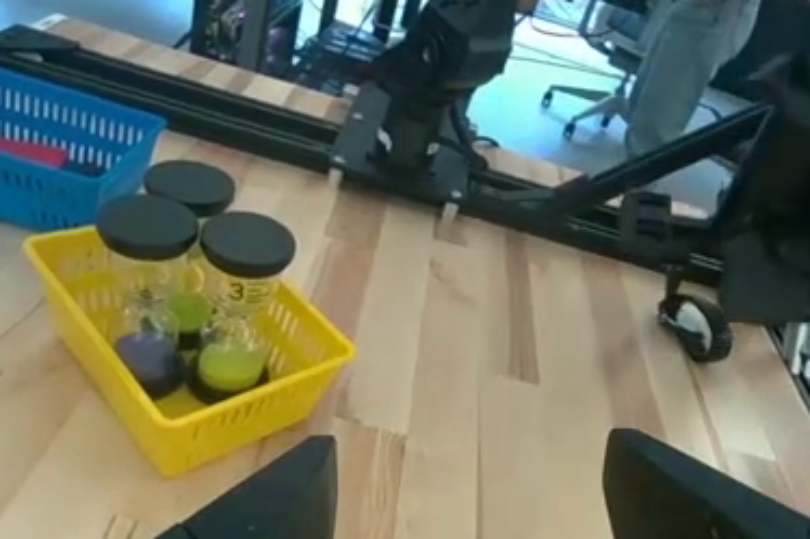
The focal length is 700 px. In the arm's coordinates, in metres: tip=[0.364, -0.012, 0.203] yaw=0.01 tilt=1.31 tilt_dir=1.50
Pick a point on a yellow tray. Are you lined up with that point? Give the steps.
Yellow tray: pixel (187, 431)
Going straight down, the gripper lands: below the picture
Error right in the picture ≈ -0.073 m
Error up in the picture ≈ 0.156 m
Picture right, in the arm's axes = (cos(yaw), sin(yaw)) = (cos(0.01), sin(0.01)) = (1.000, 0.010)
Picture up, in the arm's axes = (-sin(yaw), cos(yaw)) = (-0.010, 1.000)
Move = error right · picture right + error up · picture up = -0.073 · (1.000, 0.010) + 0.156 · (-0.010, 1.000) = (-0.075, 0.155) m
Goal = tip + move = (0.364, -0.012) + (-0.075, 0.155) = (0.289, 0.143) m
Length of the move = √((-0.075)² + 0.155²) = 0.172 m
Lined up (within 0.02 m)? 0.172 ≥ 0.02, so no
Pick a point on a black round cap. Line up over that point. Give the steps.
Black round cap: pixel (245, 241)
Going straight down, the gripper lands: below the picture
Error right in the picture ≈ -0.069 m
Error up in the picture ≈ 0.228 m
Picture right, in the arm's axes = (cos(yaw), sin(yaw)) = (cos(0.01), sin(0.01)) = (1.000, 0.010)
Picture up, in the arm's axes = (-sin(yaw), cos(yaw)) = (-0.010, 1.000)
Move = error right · picture right + error up · picture up = -0.069 · (1.000, 0.010) + 0.228 · (-0.010, 1.000) = (-0.071, 0.227) m
Goal = tip + move = (0.364, -0.012) + (-0.071, 0.227) = (0.293, 0.215) m
Length of the move = √((-0.071)² + 0.227²) = 0.238 m
Lined up to begin with (within 0.02 m)? 0.238 ≥ 0.02, so no
